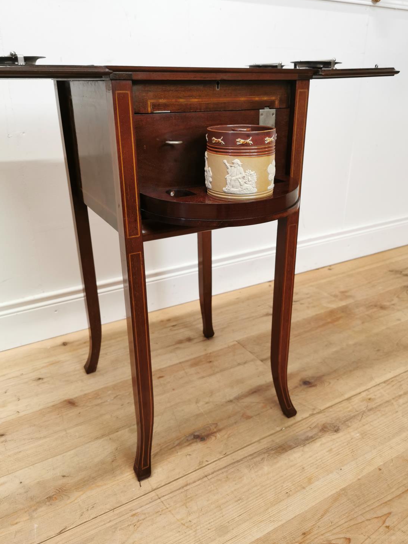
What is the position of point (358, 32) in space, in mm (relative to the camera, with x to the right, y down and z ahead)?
(681, -1054, 1945)

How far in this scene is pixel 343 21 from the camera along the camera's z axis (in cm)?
188

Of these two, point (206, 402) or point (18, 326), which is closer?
point (206, 402)

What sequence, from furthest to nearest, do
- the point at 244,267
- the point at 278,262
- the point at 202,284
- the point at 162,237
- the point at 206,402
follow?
1. the point at 244,267
2. the point at 202,284
3. the point at 206,402
4. the point at 278,262
5. the point at 162,237

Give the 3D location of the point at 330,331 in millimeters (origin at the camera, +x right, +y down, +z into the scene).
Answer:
(489, 228, 1707)

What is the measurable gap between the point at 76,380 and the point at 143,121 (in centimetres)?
91

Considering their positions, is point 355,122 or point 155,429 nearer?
point 155,429

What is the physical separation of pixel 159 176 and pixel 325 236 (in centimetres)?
149

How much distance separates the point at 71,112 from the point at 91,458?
88cm

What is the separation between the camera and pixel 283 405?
125 centimetres

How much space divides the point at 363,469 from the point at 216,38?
1476 mm

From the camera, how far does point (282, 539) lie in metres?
0.92

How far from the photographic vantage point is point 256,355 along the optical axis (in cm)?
155

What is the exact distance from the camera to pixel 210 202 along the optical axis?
0.84 meters

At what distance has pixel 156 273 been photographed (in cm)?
179

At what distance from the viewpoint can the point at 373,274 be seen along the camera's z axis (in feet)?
7.22

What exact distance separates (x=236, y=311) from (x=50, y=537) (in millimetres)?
1093

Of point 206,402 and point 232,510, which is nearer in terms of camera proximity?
point 232,510

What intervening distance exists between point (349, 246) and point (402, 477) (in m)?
1.47

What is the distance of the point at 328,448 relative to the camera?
115cm

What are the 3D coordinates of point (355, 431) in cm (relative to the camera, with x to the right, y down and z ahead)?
(41, 43, 120)

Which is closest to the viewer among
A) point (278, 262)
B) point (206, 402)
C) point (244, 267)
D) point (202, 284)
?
point (278, 262)

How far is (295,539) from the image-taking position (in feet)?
3.02
